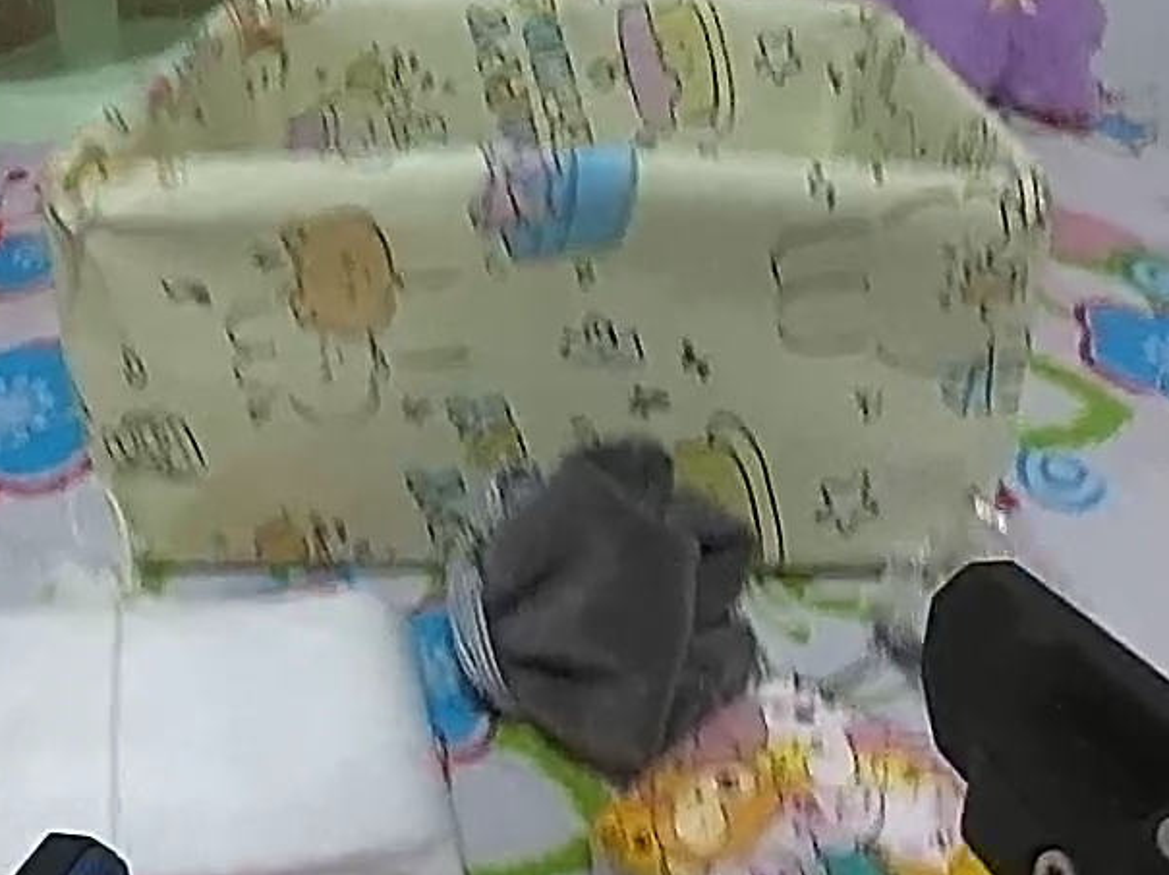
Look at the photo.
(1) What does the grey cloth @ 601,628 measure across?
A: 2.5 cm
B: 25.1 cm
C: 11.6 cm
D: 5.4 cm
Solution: D
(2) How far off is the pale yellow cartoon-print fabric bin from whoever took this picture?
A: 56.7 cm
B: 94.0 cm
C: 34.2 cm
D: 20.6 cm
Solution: D
